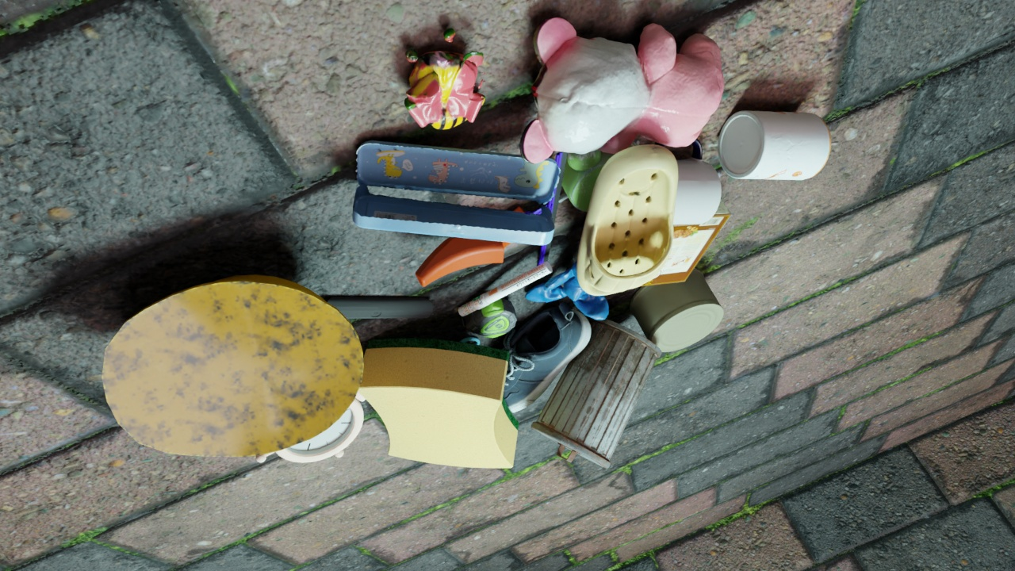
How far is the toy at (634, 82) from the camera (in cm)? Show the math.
Opposite edges: (535, 90), (723, 90)
Physical size: about 18.9 cm
Apparent size = 723 - 535 = 188 px
Focal length: about 730 px
Depth = focal length * physical size / apparent size = 730 * 18.9 / 188 = 73.4 cm
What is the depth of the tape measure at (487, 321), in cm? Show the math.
Opposite edges: (468, 331), (514, 309)
Physical size: about 7.2 cm
Apparent size = sqrt((514 - 468)^2 + (331 - 309)^2) = 51 px
Depth = focal length * physical size / apparent size = 730 * 7.2 / 51 = 103.1 cm
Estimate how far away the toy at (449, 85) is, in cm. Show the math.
Opposite edges: (441, 50), (441, 130)
Physical size: about 7.5 cm
Apparent size = 130 - 50 = 80 px
Depth = focal length * physical size / apparent size = 730 * 7.5 / 80 = 68.4 cm
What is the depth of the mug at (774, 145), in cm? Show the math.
Opposite edges: (718, 144), (830, 147)
Physical size: about 13.7 cm
Apparent size = sqrt((830 - 718)^2 + (147 - 144)^2) = 112 px
Depth = focal length * physical size / apparent size = 730 * 13.7 / 112 = 89.3 cm
